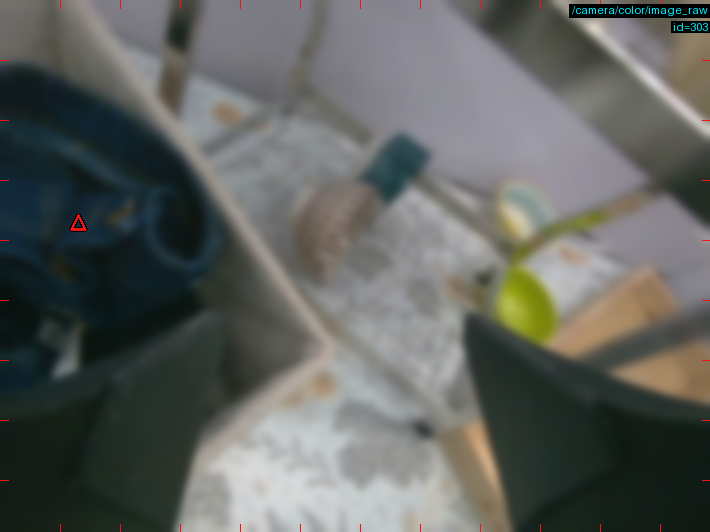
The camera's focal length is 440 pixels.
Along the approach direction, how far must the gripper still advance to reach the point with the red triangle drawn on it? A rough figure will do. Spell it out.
one hundred one millimetres
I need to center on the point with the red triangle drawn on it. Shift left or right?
left
